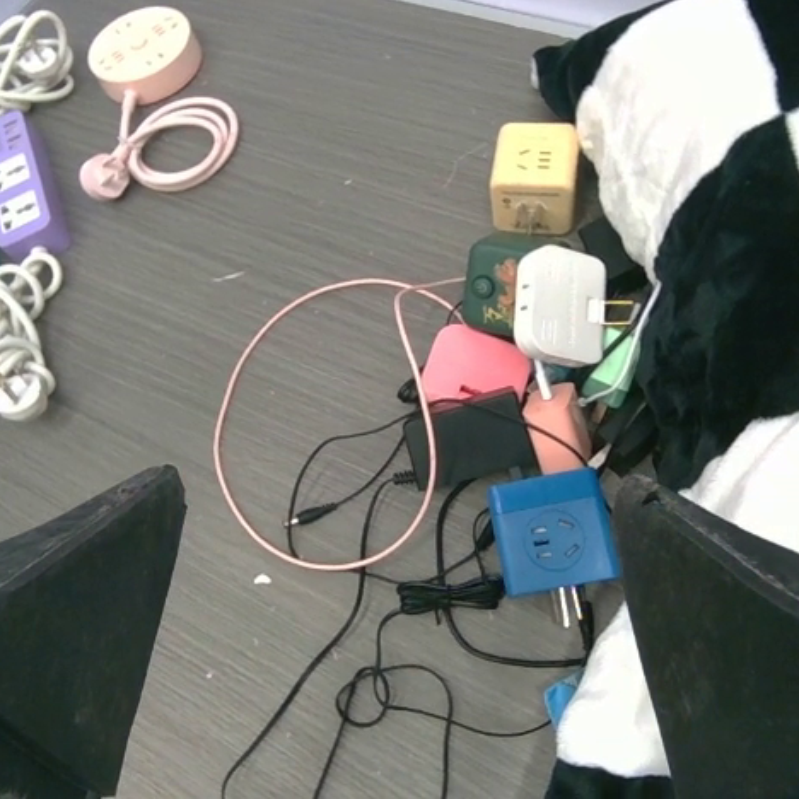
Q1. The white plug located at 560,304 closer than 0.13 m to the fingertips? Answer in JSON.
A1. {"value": false}

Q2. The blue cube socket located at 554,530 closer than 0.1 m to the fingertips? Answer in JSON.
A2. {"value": false}

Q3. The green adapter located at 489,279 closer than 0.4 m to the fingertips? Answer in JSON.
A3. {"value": true}

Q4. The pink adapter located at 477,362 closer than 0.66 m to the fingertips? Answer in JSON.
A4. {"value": true}

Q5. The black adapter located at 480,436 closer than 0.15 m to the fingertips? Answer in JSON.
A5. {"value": false}

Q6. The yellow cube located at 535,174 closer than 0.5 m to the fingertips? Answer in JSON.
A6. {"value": true}

